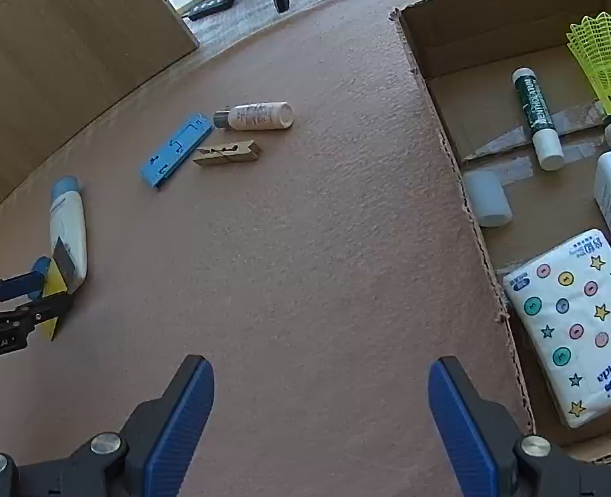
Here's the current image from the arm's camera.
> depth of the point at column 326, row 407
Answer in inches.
8.4 in
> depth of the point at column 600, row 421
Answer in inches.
5.7 in
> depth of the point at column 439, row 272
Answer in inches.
8.5 in
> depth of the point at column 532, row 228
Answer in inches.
7.8 in
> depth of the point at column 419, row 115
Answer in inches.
10.4 in
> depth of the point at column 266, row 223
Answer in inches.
11.1 in
